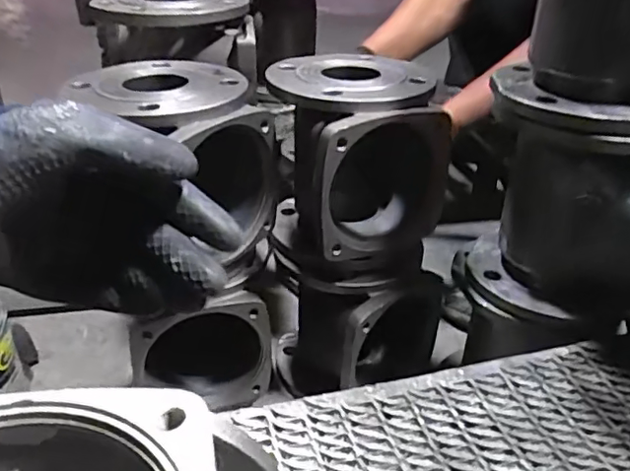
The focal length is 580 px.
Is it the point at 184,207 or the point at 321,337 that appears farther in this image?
the point at 321,337

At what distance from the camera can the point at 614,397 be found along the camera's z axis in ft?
1.60

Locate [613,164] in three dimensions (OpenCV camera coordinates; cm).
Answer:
(24.3, -5.8, 47.6)

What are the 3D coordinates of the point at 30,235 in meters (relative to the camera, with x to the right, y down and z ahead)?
(-0.135, 0.000, 0.277)

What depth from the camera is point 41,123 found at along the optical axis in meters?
0.25

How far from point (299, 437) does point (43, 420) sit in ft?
0.85

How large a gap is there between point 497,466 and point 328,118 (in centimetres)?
33.2

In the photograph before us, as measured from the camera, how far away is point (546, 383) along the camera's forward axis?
0.50 meters

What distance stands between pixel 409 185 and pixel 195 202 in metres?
0.37

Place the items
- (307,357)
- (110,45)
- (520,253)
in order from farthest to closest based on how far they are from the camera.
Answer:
(110,45), (307,357), (520,253)

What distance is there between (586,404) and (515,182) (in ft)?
0.71

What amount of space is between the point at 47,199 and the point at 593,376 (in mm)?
455

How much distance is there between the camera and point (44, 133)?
250mm

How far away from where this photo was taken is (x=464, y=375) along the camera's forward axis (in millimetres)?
506

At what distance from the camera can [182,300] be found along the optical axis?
31.3 centimetres

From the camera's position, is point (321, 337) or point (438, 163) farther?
point (321, 337)

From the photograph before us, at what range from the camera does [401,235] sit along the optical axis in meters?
0.64

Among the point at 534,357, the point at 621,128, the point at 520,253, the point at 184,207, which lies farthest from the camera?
the point at 520,253

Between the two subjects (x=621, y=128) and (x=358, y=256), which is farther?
(x=358, y=256)

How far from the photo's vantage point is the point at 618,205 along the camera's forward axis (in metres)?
0.50

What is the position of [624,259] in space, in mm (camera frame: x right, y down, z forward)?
(272, 21, 514)

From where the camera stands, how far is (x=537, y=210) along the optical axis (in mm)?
558

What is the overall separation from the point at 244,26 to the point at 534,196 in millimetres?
408
